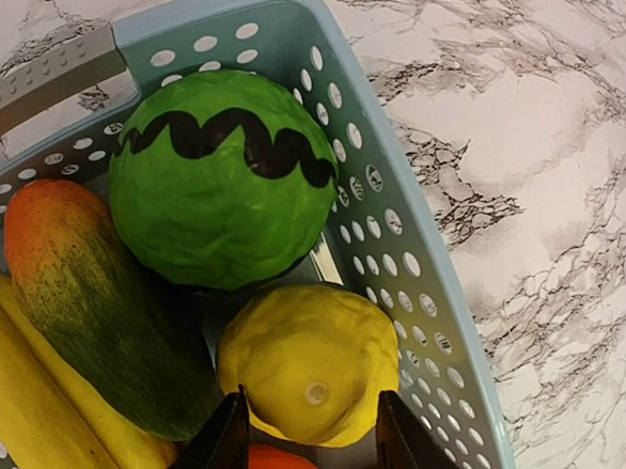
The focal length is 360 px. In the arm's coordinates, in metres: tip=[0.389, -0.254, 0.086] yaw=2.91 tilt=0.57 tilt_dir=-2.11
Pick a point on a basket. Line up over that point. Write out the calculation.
Basket: pixel (267, 27)
Going straight down, the gripper lands at: (312, 408)
Error right in the picture ≈ -0.012 m
Error up in the picture ≈ 0.120 m
Picture right, in the arm's axes = (cos(yaw), sin(yaw)) = (cos(2.91), sin(2.91)) = (-0.973, 0.230)
Picture up, in the arm's axes = (-sin(yaw), cos(yaw)) = (-0.230, -0.973)
Move = error right · picture right + error up · picture up = -0.012 · (-0.973, 0.230) + 0.120 · (-0.230, -0.973) = (-0.016, -0.120) m
Target = tip + move = (0.389, -0.254) + (-0.016, -0.120) = (0.373, -0.374) m
Distance to move = √((-0.016)² + (-0.120)²) = 0.121 m
Already lined up (within 0.02 m)? 0.121 ≥ 0.02, so no
